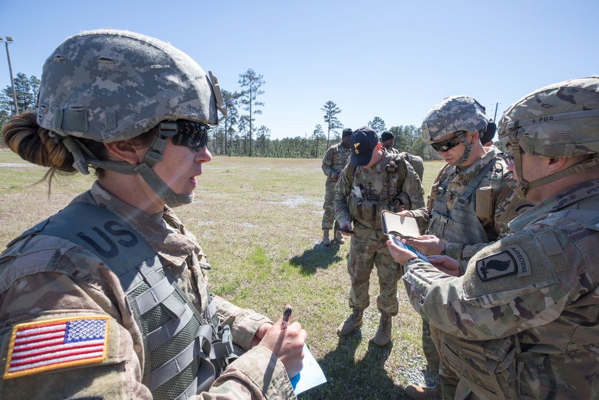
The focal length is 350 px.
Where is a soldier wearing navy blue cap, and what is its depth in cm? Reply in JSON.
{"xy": [363, 213], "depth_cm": 244.1}
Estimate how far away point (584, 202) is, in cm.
97.5
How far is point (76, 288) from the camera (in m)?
0.690
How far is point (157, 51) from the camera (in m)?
0.979
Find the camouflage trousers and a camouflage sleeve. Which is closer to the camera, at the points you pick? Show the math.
Camouflage trousers: pixel (363, 268), depth ≈ 248.0 cm
Camouflage sleeve: pixel (504, 285), depth ≈ 94.8 cm
Comparison: 94.8 < 248.0
Closer: camouflage sleeve
